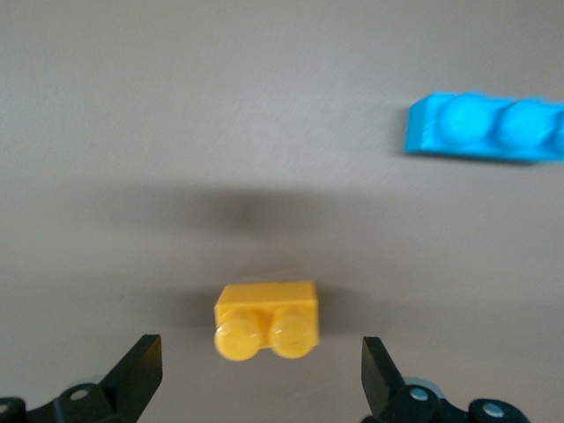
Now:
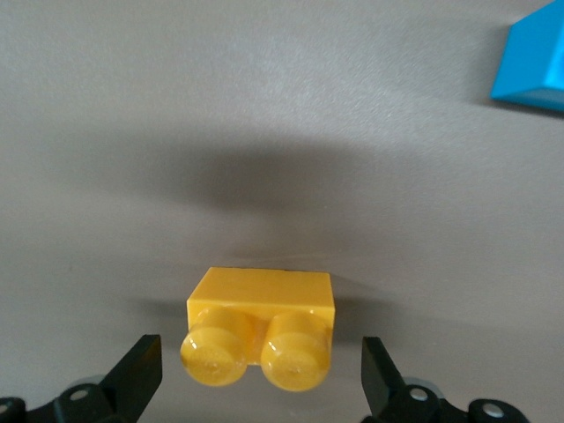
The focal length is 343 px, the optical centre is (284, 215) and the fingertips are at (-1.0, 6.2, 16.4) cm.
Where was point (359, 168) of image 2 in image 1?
[324, 205]
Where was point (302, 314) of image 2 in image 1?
[295, 306]
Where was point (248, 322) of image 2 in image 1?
[258, 316]
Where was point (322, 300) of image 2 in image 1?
[309, 296]
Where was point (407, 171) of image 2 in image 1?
[357, 204]
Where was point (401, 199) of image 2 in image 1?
[355, 223]
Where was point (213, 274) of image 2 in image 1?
[230, 288]
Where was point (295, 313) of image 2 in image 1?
[290, 306]
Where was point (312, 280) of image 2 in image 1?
[301, 286]
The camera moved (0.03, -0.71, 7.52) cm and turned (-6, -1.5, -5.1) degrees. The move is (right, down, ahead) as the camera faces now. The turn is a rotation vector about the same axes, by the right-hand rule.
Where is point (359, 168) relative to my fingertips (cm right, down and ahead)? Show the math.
In image 1: (324, 205)
Lens distortion: small
Without the rotation = (324, 205) rotated by (6, 1.5, 5.1) degrees = (336, 173)
Parallax in x = 336 − 359 = -23 px
Pixels from centre = 336 − 284 = 52 px
Depth = (focal length × move right − pixels from centre × move ahead) / parallax = (343 × 0.03 − 52 × 7.52) / (-23) = (10.29 − 391.04) / (-23) = -380.75 / (-23) = 16.6 cm
Right of the camera = (x − centre x) × depth / focal length = (359 − 284) × 16.6 / 343 = 3.6 cm
Down from the camera = (y − centre y) × depth / focal length = (168 − 215) × 16.6 / 343 = -2.3 cm
Offset = (right, down, depth) − fingertips = (3.6, -2.3, 16.6) − (-1.0, 6.2, 16.4) = (4.6, -8.5, 0.2) cm
Would closing now pinch that exact spot? no
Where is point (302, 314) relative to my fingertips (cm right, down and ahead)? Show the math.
In image 1: (295, 306)
Lens distortion: small
Without the rotation = (295, 306) rotated by (6, 1.5, 5.1) degrees = (297, 270)
Parallax in y = 270 − 314 = -44 px
Pixels from centre = 270 − 215 = 55 px
Depth = (focal length × move down − pixels from centre × move ahead) / parallax = (343 × (-0.71) − 55 × 7.52) / (-44) = (-243.53 − 413.6) / (-44) = -657.13 / (-44) = 14.9 cm
Right of the camera = (x − centre x) × depth / focal length = (302 − 284) × 14.9 / 343 = 0.8 cm
Down from the camera = (y − centre y) × depth / focal length = (314 − 215) × 14.9 / 343 = 4.3 cm
Offset = (right, down, depth) − fingertips = (0.8, 4.3, 14.9) − (-1.0, 6.2, 16.4) = (1.8, -1.9, -1.5) cm
Would closing now pinch that exact spot? no
